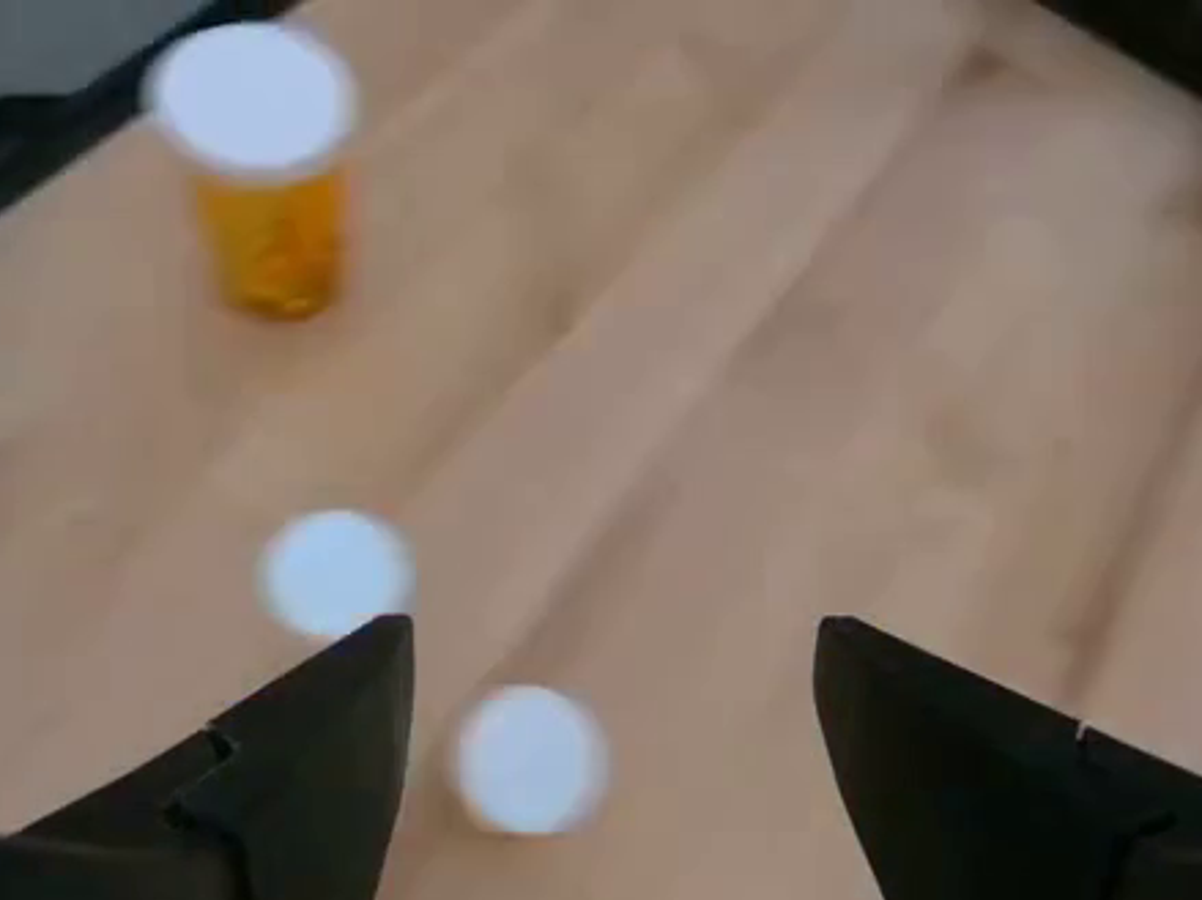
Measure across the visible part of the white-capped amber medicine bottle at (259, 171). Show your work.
Actual span: about 4.1 cm
Endpoints: (196, 197), (348, 135)
Span in pixels = sqrt((348 - 196)^2 + (197 - 135)^2) = 164 px
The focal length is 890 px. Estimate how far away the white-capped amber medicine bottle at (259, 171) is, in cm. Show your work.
Distance = focal length * actual span / span in pixels = 890 * 4.1 / 164 = 22.2 cm
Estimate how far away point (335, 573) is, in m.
0.17
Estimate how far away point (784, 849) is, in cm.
22.0
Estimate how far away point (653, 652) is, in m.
0.23
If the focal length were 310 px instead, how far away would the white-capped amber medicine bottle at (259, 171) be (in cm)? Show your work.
Distance = focal length * actual span / span in pixels = 310 * 4.1 / 164 = 7.8 cm
